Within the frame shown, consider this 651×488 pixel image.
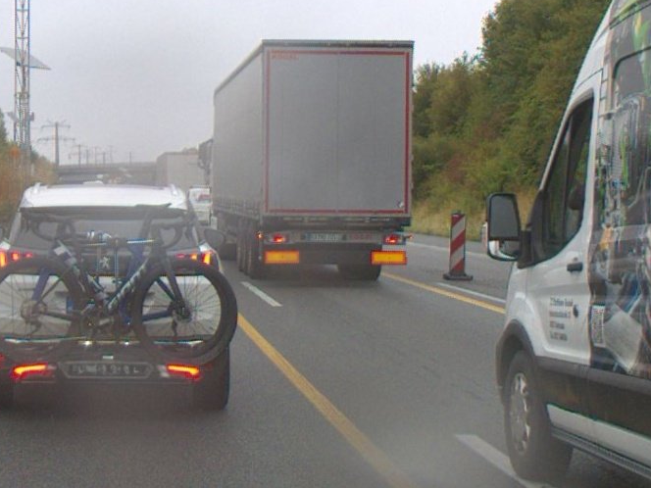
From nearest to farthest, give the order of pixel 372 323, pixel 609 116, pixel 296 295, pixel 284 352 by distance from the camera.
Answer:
pixel 609 116, pixel 284 352, pixel 372 323, pixel 296 295

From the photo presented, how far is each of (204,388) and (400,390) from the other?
311 centimetres

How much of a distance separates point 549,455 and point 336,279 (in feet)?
67.2

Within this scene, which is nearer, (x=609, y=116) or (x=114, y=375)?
(x=609, y=116)

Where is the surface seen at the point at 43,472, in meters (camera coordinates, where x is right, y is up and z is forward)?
(-1.63, -1.26, 9.08)

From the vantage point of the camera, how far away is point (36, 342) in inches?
387

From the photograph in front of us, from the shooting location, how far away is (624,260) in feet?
24.2

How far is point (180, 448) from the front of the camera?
9.73 meters

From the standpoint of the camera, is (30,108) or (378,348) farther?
(30,108)

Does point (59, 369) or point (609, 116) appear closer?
point (609, 116)

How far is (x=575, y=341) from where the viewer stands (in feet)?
26.9

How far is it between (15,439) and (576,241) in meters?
3.69

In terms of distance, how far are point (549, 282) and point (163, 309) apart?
297 centimetres

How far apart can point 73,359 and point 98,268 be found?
2.70 feet

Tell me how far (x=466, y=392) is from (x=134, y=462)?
13.1 ft

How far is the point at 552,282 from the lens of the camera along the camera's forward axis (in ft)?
28.0

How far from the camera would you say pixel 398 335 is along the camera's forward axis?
58.3ft

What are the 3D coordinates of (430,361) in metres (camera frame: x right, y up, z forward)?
(0.98, -1.05, 15.21)

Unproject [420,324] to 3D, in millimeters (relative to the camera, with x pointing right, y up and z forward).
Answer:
(1102, -904, 18919)

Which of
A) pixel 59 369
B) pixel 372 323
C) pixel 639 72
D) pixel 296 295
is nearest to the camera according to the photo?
pixel 639 72

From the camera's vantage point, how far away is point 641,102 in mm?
7207

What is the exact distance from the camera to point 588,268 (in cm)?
793

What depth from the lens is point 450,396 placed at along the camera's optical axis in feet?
40.1
